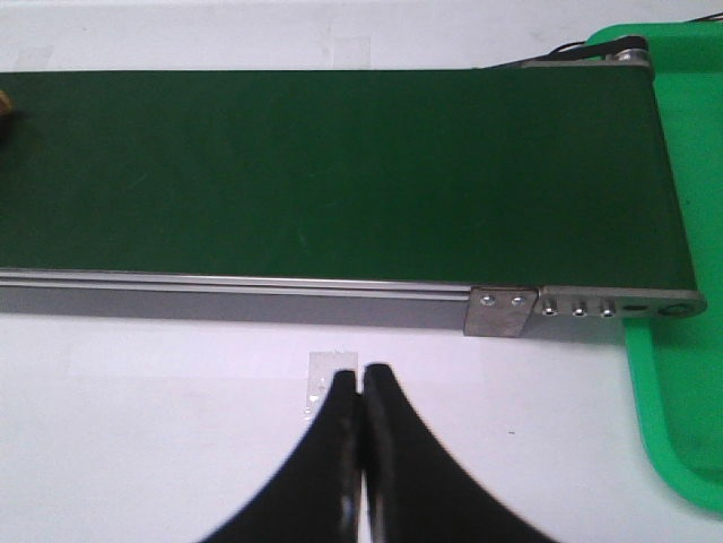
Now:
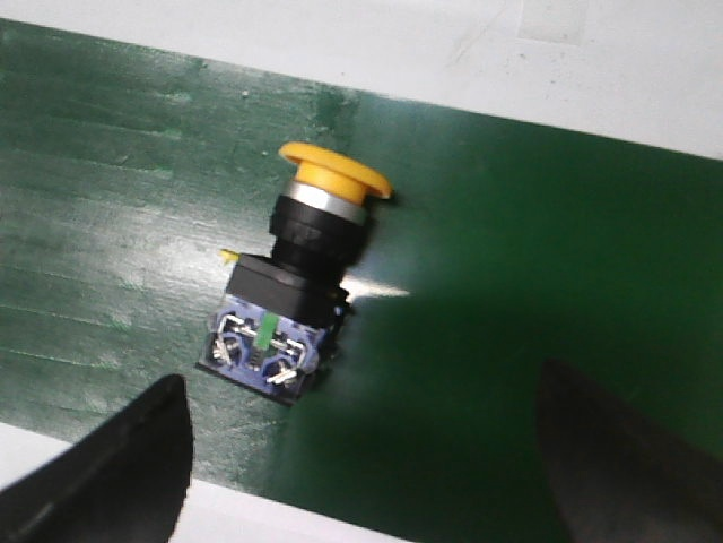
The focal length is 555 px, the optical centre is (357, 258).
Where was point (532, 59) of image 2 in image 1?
hidden
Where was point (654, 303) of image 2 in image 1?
[395, 133]
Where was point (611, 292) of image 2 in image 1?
[372, 132]
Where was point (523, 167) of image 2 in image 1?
[317, 87]
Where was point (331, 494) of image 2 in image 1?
[224, 262]
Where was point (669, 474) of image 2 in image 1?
on the gripper
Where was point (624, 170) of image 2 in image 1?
[369, 79]
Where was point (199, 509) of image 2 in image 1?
[147, 375]
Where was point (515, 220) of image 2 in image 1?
[316, 110]
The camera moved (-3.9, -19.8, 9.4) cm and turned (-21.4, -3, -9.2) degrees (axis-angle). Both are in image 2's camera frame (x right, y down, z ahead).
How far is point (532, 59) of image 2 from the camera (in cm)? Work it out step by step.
In image 1: hidden, so can't triangulate
Estimated depth ≈ 27.0 cm
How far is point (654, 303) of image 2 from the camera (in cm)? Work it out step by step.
In image 1: (395, 133)
Lens distortion: small
Without the rotation = (395, 133) rotated by (21.4, 3, 9.2) degrees = (476, -106)
Shift in y = -106 − 303 = -409 px
Pixels from centre = -106 − 258 = -364 px
Depth = (focal length × move down − pixels from centre × move ahead) ÷ shift = (555 × (-19.8) − (-364) × 9.4) ÷ (-409) = (-10989 − (-3421.6)) ÷ (-409) = -7567.4 ÷ (-409) = 18.5 cm
